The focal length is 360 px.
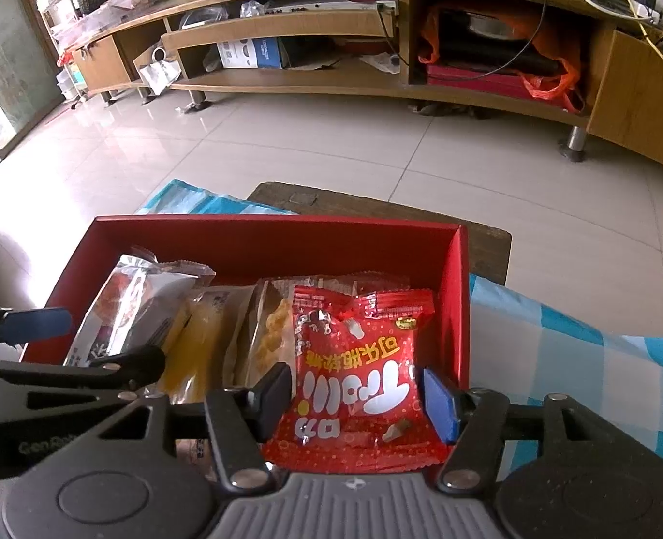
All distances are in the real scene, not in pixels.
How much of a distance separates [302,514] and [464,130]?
884 millimetres

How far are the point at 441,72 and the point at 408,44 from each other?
0.091m

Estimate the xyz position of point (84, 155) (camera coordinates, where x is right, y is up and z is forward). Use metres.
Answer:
(-0.975, 0.460, 1.127)

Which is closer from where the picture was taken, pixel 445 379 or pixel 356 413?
pixel 445 379

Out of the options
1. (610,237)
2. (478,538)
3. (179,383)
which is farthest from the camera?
(610,237)

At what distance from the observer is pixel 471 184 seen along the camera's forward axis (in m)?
0.677

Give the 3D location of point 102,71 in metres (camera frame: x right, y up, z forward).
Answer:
(-0.981, 0.847, 1.128)

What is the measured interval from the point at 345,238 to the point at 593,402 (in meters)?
0.195

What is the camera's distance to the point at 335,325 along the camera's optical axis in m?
0.172

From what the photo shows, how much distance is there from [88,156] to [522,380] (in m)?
1.485

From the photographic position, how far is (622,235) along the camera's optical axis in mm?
552

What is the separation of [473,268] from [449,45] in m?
0.582

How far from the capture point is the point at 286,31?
672 millimetres

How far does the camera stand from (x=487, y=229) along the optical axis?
308 millimetres

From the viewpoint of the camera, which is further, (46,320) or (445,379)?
(46,320)

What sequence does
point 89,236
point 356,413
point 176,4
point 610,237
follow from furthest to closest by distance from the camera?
point 176,4 > point 610,237 > point 89,236 > point 356,413

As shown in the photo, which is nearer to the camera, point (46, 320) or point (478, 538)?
point (478, 538)

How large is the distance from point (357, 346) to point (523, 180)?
0.675 m

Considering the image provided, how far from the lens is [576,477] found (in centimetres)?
4.5

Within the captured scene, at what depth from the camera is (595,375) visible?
0.618 feet

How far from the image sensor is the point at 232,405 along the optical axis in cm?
8.6

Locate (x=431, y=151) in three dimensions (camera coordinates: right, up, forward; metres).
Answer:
(0.218, 0.263, 0.749)

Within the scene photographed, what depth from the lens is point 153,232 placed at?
24.0cm
